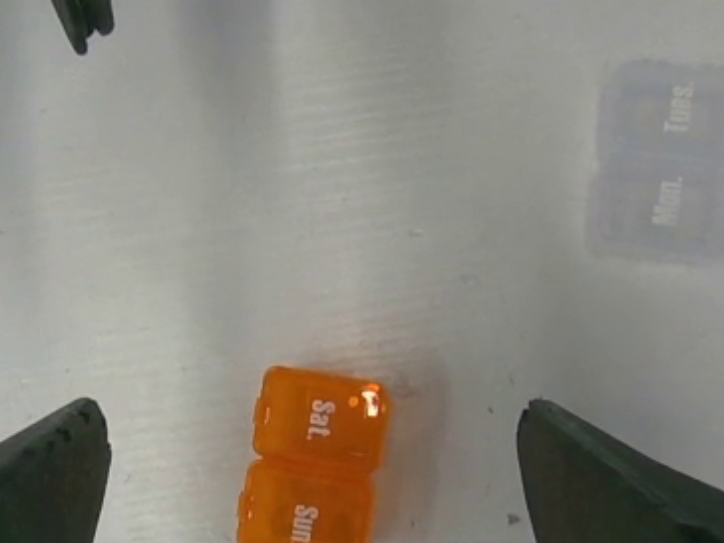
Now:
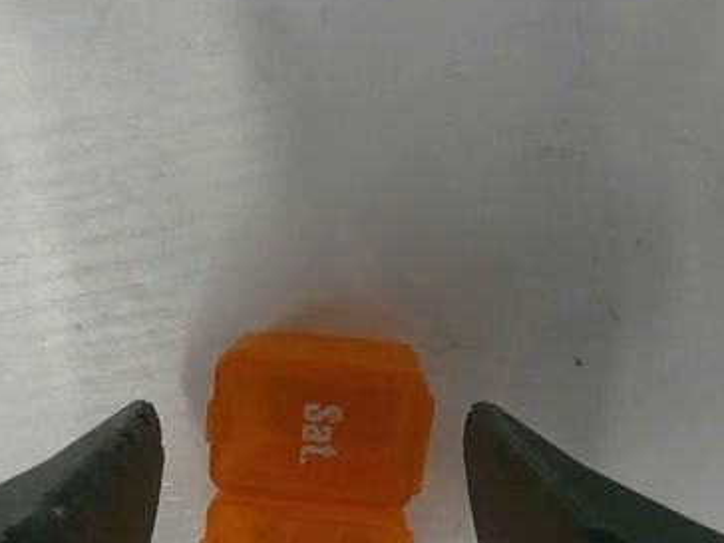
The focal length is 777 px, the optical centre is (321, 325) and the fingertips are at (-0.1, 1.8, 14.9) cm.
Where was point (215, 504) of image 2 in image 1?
[253, 466]
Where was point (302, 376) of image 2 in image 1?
[313, 382]
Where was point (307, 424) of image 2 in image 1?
[313, 413]
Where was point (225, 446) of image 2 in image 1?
[263, 426]
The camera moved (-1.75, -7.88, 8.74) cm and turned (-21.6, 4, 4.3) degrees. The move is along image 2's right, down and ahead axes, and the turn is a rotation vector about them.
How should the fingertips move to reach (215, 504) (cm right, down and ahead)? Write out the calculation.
Same point in image 1: (253, 466)
Lens distortion: small
Corrected for the turn = (253, 466) rotated by (21.6, -4, -4.3) degrees = (197, 177)
Shift in y = 177 - 504 = -327 px
Pixels from centre = 177 - 325 = -148 px
Depth = (focal length · move down - pixels from centre · move ahead) / shift = (777 · (-7.88) - (-148) · 8.74) / (-327) = (-6122.76 - (-1293.52)) / (-327) = -4829.24 / (-327) = 14.8 cm
Right of the camera = (x - centre x) · depth / focal length = (215 - 321) · 14.8 / 777 = -2.0 cm
Down from the camera = (y - centre y) · depth / focal length = (504 - 325) · 14.8 / 777 = 3.4 cm
Offset = (right, down, depth) - fingertips = (-2.0, 3.4, 14.8) - (-0.1, 1.8, 14.9) = (-1.9, 1.6, -0.1) cm
Between the fingers? yes
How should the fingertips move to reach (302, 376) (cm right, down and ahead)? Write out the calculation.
Same point in image 1: (313, 382)
Lens distortion: small
Corrected for the turn = (313, 382) rotated by (21.6, -4, -4.3) degrees = (249, 84)
Shift in y = 84 - 376 = -292 px
Pixels from centre = 84 - 325 = -241 px
Depth = (focal length · move down - pixels from centre · move ahead) / shift = (777 · (-7.88) - (-241) · 8.74) / (-292) = (-6122.76 - (-2106.34)) / (-292) = -4016.42 / (-292) = 13.8 cm
Right of the camera = (x - centre x) · depth / focal length = (302 - 321) · 13.8 / 777 = -0.3 cm
Down from the camera = (y - centre y) · depth / focal length = (376 - 325) · 13.8 / 777 = 0.9 cm
Offset = (right, down, depth) - fingertips = (-0.3, 0.9, 13.8) - (-0.1, 1.8, 14.9) = (-0.2, -0.9, -1.1) cm
Between the fingers? maybe
